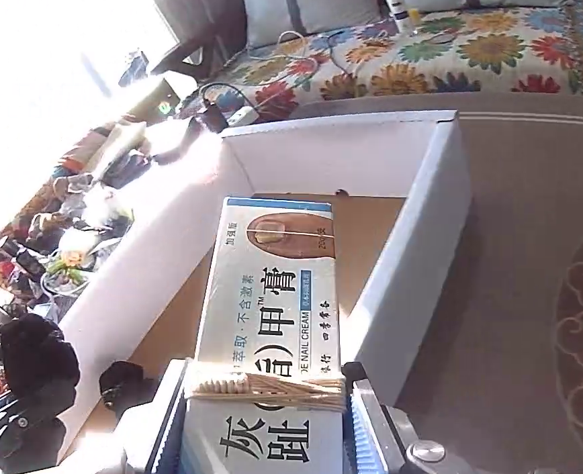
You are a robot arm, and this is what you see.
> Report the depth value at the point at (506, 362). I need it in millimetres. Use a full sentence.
From the viewpoint of this photo, the point at (506, 362) is 277 mm away.
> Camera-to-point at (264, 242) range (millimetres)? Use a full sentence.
The point at (264, 242) has a depth from the camera of 140 mm.
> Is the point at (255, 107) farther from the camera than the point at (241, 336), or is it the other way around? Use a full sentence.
From the camera's viewpoint, the farther of the point at (255, 107) and the point at (241, 336) is the point at (255, 107).
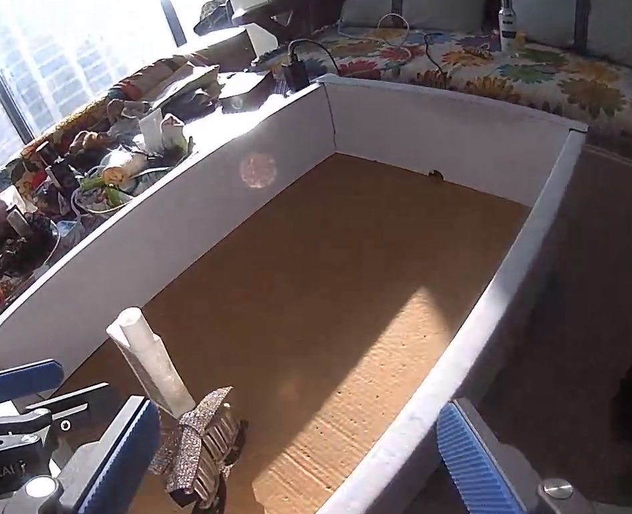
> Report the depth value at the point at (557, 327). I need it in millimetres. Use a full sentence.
From the viewpoint of this photo, the point at (557, 327) is 275 mm away.
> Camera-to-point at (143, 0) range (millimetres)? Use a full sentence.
The point at (143, 0) has a depth from the camera of 2724 mm.
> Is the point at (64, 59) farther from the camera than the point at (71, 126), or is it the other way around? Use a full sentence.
From the camera's viewpoint, the farther of the point at (64, 59) and the point at (71, 126) is the point at (64, 59).
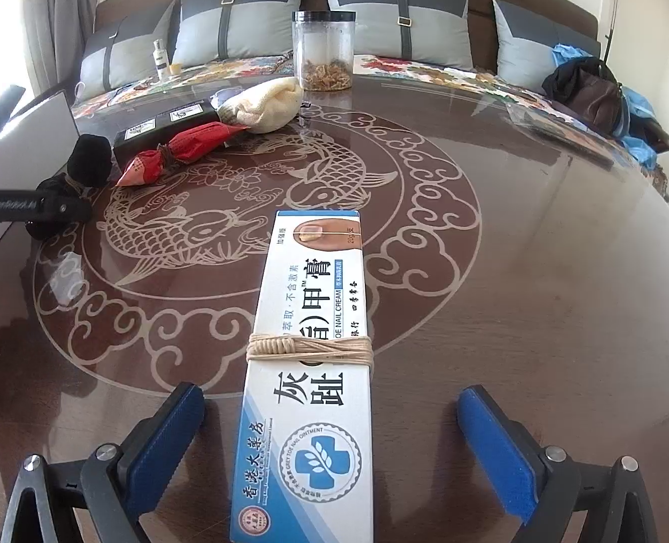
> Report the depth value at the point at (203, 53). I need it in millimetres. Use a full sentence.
From the viewpoint of this photo, the point at (203, 53) is 933 mm away.
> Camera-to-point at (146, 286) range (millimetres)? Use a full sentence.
The point at (146, 286) has a depth from the camera of 148 mm.
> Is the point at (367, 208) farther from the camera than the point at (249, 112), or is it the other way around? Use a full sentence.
From the camera's viewpoint, the farther of the point at (367, 208) and the point at (249, 112) is the point at (249, 112).
